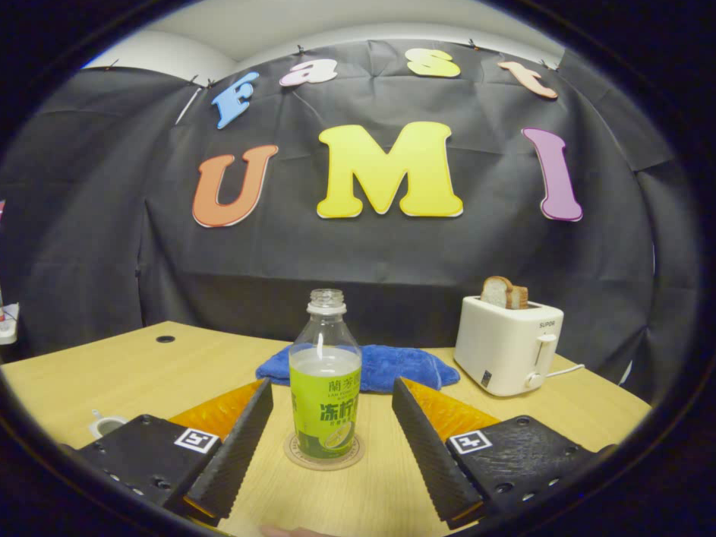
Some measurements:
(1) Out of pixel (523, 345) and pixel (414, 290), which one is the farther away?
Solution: pixel (414, 290)
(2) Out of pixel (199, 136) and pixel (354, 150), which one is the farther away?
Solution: pixel (199, 136)
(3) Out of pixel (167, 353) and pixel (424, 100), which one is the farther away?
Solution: pixel (424, 100)
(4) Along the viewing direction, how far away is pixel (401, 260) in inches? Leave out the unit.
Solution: 21.5
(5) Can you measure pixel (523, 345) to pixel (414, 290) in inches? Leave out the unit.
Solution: 11.4
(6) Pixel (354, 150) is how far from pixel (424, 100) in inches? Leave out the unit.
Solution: 12.4
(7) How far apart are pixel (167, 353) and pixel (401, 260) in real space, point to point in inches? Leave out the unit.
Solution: 23.5
